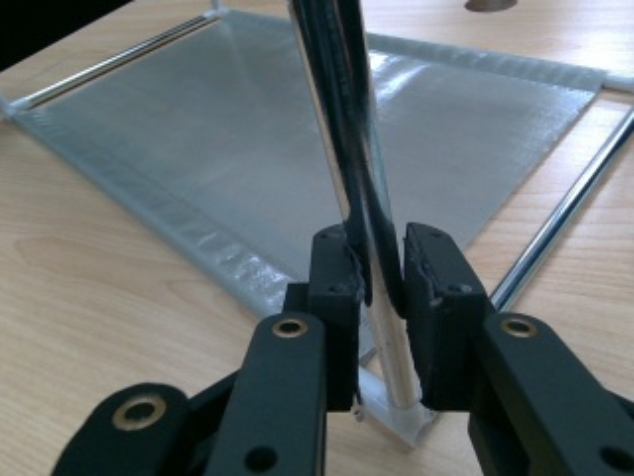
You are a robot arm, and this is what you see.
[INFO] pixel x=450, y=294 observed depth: 72 millimeters
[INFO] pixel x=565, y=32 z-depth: 336 millimeters
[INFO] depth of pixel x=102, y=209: 291 millimeters
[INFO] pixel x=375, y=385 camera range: 166 millimeters
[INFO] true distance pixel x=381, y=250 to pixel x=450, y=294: 20 millimeters
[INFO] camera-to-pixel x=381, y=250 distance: 88 millimeters
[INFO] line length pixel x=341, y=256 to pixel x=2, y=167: 383 millimeters
